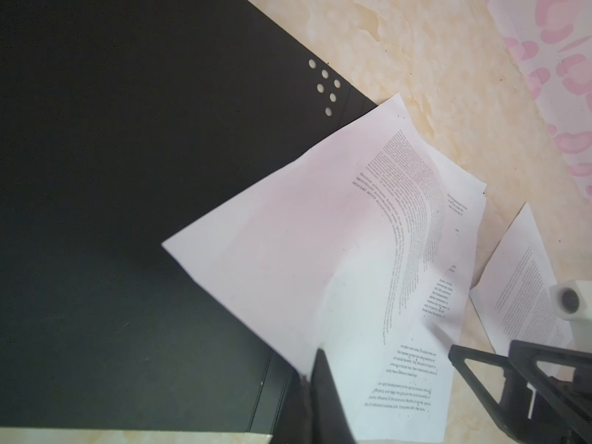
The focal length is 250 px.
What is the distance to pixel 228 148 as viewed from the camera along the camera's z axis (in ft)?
0.646

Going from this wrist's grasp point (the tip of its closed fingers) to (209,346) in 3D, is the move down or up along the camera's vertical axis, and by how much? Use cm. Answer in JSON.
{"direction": "down", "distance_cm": 3.5}

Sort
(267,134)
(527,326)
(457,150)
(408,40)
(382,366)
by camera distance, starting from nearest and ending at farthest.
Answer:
(267,134) → (382,366) → (408,40) → (457,150) → (527,326)

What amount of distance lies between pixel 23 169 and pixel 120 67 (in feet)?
0.263

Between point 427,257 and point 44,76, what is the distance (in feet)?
1.152

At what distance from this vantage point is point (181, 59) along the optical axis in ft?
0.607

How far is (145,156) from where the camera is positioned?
17.4 cm

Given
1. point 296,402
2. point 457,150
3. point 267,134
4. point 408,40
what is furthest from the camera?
point 457,150

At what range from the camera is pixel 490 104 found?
359 mm

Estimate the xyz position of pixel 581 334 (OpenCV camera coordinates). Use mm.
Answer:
(257, 94, 209)

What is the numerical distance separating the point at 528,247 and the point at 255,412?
0.481 metres

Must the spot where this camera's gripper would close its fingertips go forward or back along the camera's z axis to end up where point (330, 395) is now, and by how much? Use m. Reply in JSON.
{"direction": "back", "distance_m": 0.025}

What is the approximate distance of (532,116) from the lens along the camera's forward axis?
0.415 m

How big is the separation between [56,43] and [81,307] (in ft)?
0.493

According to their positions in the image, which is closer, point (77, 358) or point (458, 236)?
point (77, 358)

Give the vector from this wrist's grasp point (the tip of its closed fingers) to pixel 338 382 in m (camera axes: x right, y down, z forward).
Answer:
(0.035, 0.086, 0.131)

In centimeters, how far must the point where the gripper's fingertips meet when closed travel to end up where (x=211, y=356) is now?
12.3

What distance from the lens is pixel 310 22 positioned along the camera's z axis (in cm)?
23.2

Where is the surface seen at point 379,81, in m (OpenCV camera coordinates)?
(0.092, -0.143, 0.267)

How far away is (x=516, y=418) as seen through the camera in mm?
219

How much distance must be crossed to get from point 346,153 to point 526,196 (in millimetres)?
375

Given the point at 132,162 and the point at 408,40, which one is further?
the point at 408,40

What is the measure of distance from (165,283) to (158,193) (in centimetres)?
5.8

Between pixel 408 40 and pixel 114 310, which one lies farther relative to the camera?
pixel 408 40

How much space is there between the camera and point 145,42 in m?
0.176

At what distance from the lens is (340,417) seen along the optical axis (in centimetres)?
6.3

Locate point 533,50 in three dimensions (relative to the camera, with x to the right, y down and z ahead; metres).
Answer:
(0.404, -0.272, 0.397)
